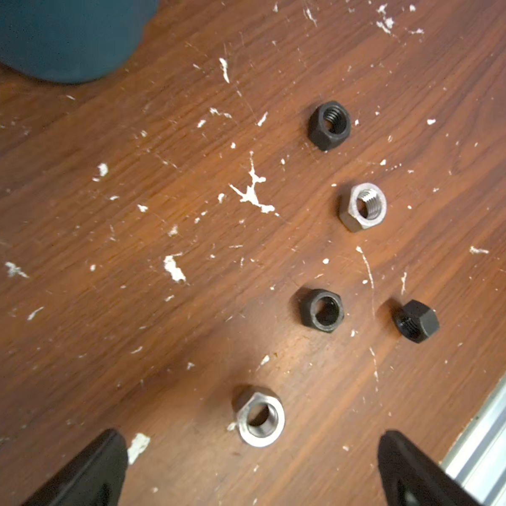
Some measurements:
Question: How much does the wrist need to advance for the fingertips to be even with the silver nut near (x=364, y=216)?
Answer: Approx. 10.5 cm.

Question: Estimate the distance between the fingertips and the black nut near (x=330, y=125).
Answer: Approx. 16.1 cm.

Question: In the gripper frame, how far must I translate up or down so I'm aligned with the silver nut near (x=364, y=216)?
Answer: 4.0 cm up.

